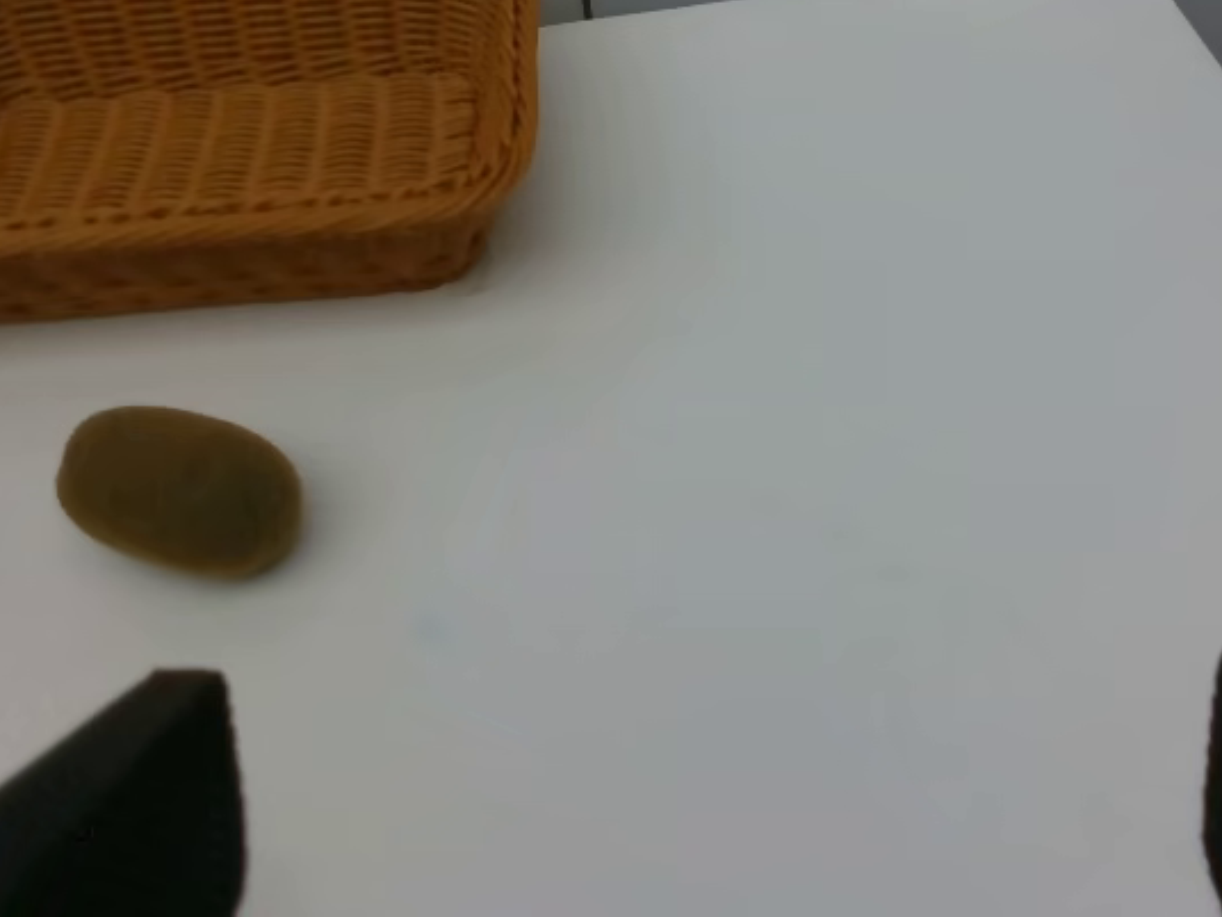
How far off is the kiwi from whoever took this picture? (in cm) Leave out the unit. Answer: 43.0
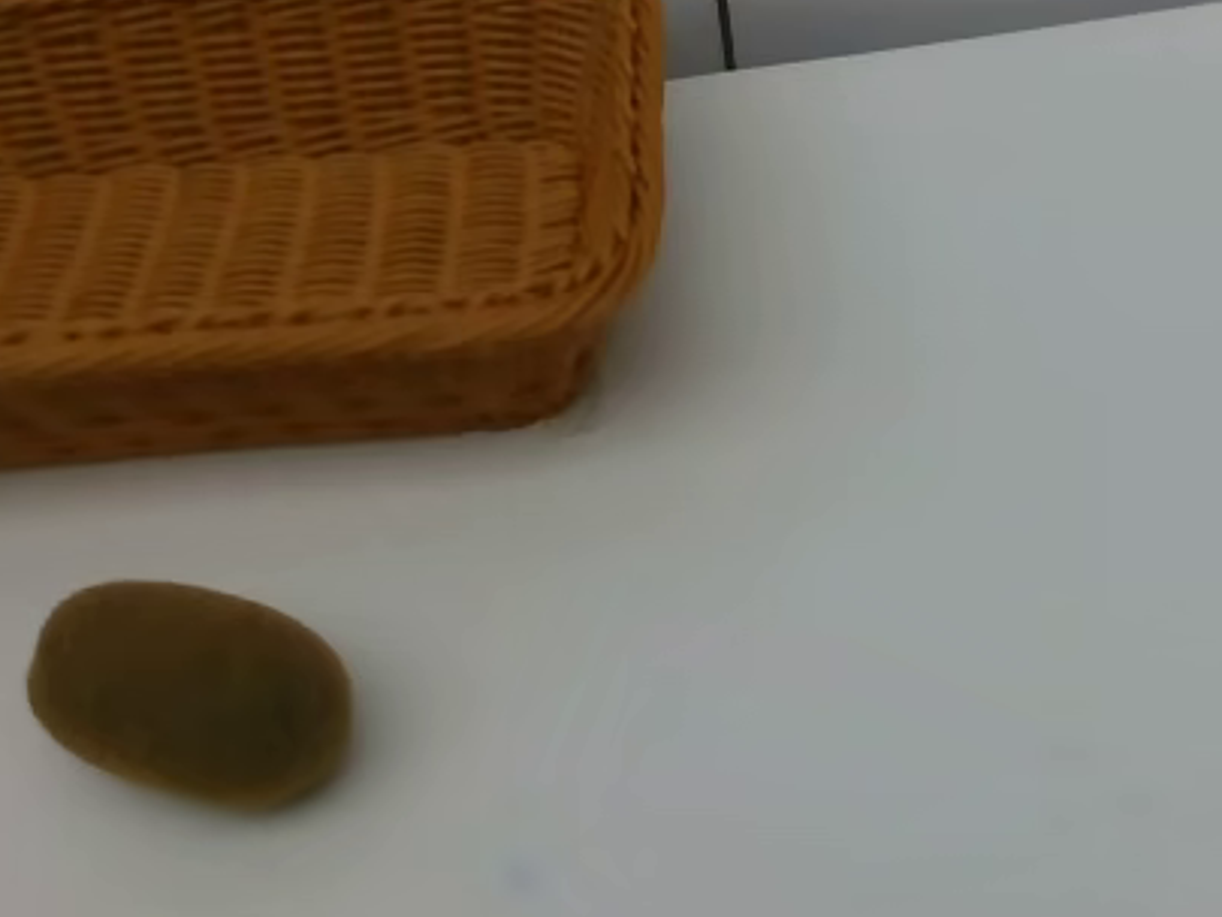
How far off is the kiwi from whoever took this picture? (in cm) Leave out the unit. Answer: 43.0
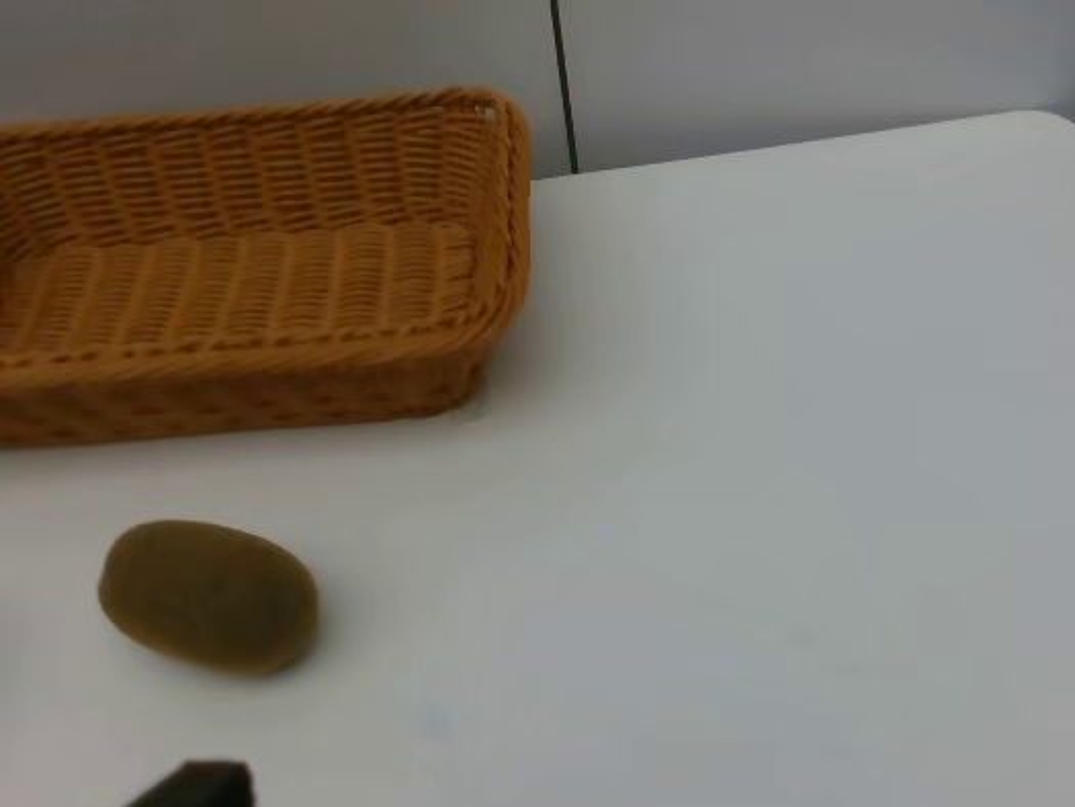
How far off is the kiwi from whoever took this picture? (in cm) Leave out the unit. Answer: 43.0
